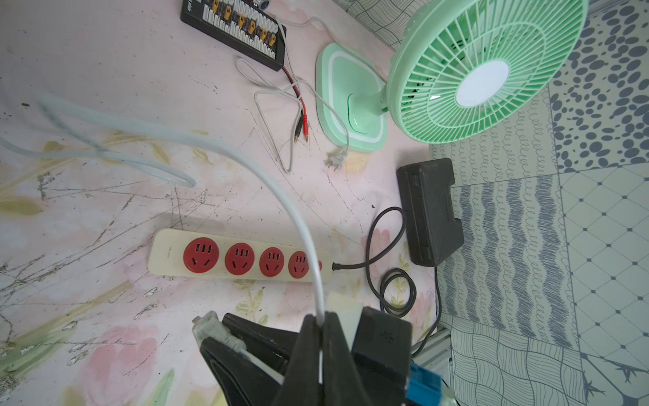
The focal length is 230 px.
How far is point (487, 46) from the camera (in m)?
0.261
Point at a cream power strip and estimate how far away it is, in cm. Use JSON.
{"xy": [186, 252], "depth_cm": 25.1}
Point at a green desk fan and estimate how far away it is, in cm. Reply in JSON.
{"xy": [481, 52], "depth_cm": 26.4}
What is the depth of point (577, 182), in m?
0.500
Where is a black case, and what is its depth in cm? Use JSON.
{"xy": [424, 179], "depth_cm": 52.7}
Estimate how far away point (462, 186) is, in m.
0.683
